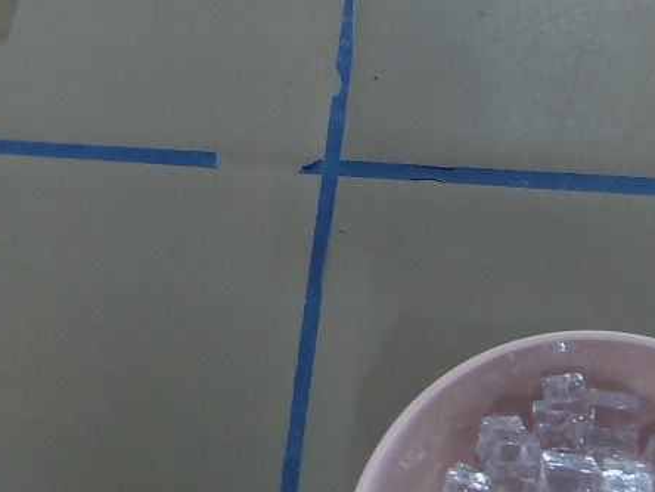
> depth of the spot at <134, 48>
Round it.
0.45 m.
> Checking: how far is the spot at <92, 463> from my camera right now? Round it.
0.41 m.
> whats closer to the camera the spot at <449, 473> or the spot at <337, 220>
The spot at <449, 473>.
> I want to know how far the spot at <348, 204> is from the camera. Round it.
0.40 m.
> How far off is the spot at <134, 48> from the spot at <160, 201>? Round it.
0.11 m.
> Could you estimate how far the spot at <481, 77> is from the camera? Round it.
0.40 m.
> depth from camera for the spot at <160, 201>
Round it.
0.43 m.
